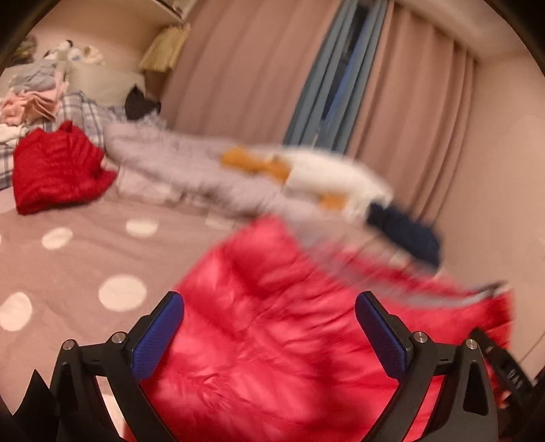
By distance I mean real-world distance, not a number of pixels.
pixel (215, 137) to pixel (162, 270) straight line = 1.085m
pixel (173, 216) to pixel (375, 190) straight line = 0.622m
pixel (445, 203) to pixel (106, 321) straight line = 1.577m
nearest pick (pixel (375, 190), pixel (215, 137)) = pixel (375, 190)
